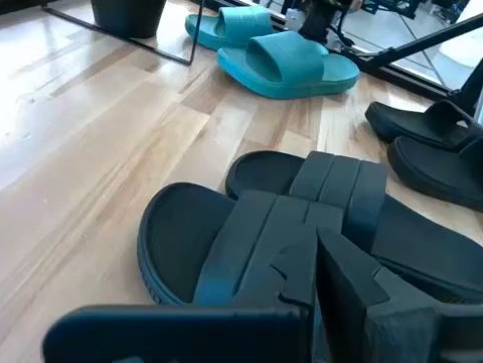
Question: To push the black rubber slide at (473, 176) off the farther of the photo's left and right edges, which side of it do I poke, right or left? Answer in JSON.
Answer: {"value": "right"}

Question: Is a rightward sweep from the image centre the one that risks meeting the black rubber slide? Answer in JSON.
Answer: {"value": "yes"}

